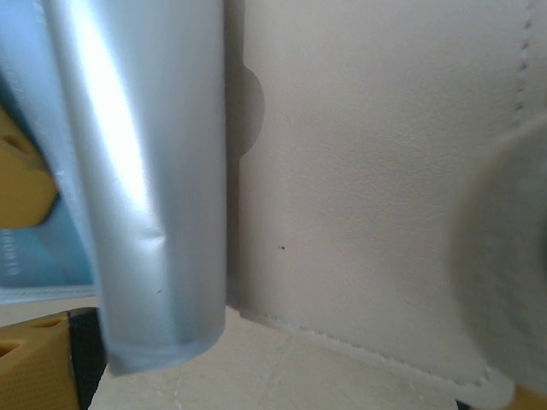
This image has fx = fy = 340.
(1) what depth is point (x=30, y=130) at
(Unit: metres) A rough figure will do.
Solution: 0.09 m
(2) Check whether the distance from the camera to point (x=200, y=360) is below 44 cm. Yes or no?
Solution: yes
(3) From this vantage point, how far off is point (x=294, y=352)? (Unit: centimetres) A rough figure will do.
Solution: 26 cm
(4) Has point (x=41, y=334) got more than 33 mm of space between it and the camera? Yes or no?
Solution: yes
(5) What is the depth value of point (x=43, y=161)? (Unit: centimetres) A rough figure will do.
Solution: 9 cm
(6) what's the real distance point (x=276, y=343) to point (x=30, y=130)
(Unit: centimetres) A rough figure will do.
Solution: 23 cm
